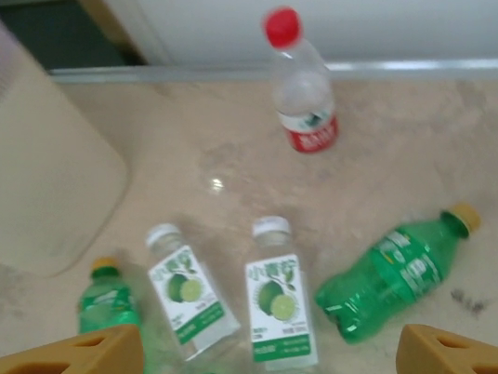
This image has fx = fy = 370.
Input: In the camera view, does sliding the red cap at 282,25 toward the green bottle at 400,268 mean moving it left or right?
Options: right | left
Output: right
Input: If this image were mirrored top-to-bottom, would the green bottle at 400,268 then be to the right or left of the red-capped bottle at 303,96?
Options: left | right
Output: right
